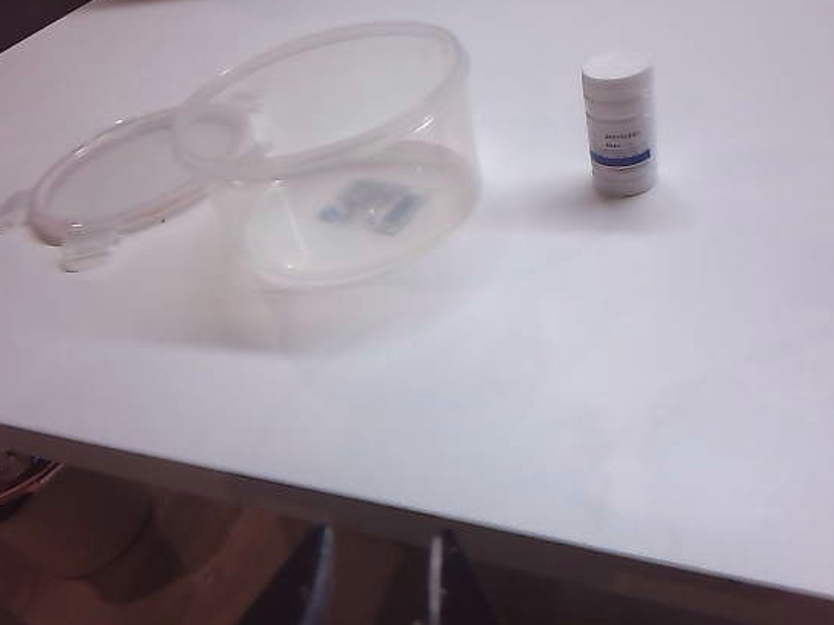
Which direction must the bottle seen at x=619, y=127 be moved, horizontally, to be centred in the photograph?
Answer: left
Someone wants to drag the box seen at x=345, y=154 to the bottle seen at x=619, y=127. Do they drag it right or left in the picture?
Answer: right
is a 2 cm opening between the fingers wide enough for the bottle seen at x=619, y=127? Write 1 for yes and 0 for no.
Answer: 0
